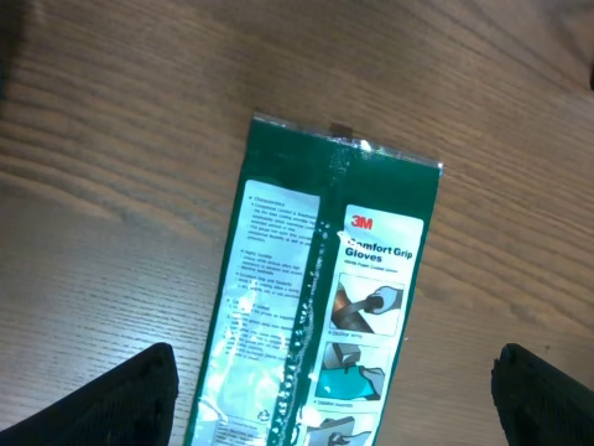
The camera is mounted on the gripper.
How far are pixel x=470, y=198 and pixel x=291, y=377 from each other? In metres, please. 0.189m
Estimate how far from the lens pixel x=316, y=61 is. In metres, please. 0.279m
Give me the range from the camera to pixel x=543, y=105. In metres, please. 0.308m
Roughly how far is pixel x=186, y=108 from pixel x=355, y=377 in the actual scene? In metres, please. 0.215m
